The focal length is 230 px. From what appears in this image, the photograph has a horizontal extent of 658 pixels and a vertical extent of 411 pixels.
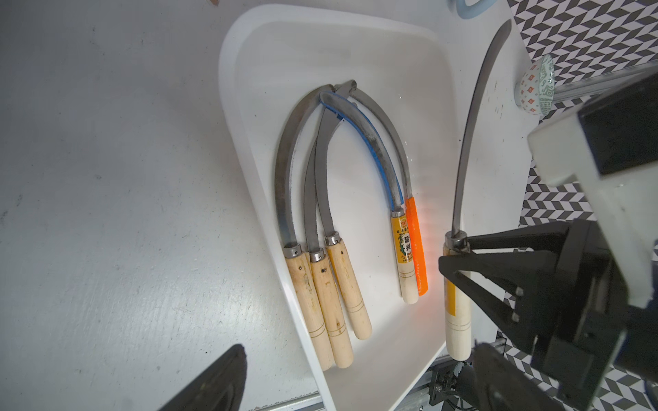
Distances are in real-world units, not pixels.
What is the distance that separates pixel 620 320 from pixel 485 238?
3.60 inches

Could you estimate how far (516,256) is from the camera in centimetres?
15.2

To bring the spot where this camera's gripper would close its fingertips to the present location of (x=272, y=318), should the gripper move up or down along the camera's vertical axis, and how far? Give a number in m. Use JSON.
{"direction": "down", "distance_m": 0.047}

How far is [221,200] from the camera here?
19.8 cm

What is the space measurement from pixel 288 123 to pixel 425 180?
0.194 m

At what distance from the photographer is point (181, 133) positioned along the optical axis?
6.94 inches

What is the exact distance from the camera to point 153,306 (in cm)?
17.7

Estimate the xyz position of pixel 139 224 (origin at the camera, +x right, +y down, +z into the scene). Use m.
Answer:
(-0.151, 0.004, 0.167)

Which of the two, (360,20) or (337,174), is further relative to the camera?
(337,174)

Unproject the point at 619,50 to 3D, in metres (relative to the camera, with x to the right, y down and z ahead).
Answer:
(0.628, -0.370, 0.535)

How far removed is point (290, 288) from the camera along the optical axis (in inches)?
6.68

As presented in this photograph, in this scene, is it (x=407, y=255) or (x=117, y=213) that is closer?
(x=117, y=213)

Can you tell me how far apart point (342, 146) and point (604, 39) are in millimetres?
704

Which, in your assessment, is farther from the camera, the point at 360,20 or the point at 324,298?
the point at 324,298

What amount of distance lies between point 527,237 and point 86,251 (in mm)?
306

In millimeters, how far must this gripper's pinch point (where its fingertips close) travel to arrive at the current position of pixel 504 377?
54

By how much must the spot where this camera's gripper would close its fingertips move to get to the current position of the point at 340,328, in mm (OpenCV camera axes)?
(-8, 67, 167)

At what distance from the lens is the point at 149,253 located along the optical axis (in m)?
0.172

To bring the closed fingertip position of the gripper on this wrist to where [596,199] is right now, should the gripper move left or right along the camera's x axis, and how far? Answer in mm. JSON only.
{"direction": "right", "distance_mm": 117}

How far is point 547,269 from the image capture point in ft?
0.437

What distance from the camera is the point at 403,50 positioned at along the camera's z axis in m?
0.234

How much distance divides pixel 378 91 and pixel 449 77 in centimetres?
8.0

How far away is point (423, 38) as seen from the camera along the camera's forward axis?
22.4 cm

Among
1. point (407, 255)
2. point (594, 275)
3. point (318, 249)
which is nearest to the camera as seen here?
point (594, 275)

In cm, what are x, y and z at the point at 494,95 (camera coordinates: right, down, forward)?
(31.2, -24.7, 49.2)

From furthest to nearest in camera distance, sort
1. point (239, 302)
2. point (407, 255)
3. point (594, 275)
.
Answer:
point (407, 255) → point (239, 302) → point (594, 275)

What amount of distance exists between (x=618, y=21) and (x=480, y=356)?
2.576 feet
